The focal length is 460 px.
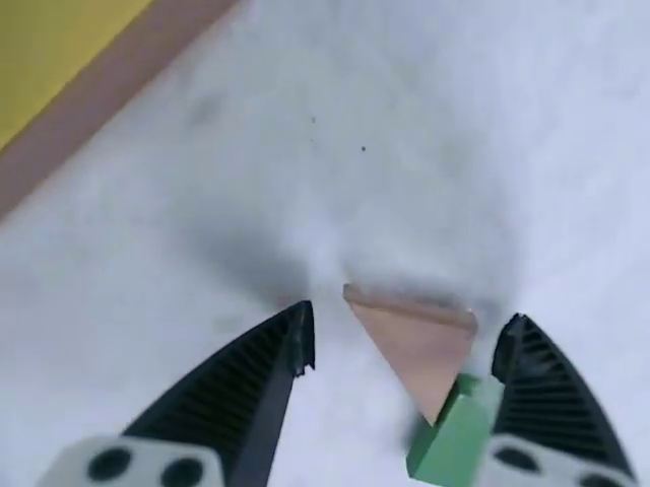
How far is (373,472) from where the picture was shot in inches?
5.89

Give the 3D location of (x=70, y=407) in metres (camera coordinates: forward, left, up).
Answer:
(0.137, 0.079, -0.049)

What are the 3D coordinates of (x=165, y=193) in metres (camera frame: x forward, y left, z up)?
(0.110, 0.041, 0.012)

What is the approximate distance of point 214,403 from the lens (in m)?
0.089

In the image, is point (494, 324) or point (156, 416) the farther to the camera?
point (494, 324)

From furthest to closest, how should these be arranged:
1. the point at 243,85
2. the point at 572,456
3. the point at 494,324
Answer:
1. the point at 494,324
2. the point at 243,85
3. the point at 572,456

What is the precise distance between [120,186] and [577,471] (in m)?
0.108

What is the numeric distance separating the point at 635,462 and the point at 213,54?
0.565ft

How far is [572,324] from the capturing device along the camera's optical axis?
0.124 meters

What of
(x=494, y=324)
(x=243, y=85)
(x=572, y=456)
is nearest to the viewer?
(x=572, y=456)

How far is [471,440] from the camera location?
0.424ft

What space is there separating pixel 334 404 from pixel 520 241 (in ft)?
0.232

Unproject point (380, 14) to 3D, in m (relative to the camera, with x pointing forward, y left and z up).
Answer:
(0.094, -0.009, 0.047)

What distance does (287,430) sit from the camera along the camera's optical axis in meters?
0.141

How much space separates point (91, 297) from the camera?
12.2 centimetres

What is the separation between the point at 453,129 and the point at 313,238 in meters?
0.042

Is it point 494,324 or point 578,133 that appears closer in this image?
point 578,133

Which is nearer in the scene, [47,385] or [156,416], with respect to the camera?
[156,416]

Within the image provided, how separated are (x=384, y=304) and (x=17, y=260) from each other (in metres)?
0.094

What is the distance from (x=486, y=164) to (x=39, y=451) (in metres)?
0.159

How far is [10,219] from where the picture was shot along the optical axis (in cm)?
11.3

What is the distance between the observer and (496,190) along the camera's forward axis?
0.356 feet

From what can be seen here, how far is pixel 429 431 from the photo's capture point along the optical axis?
133 mm
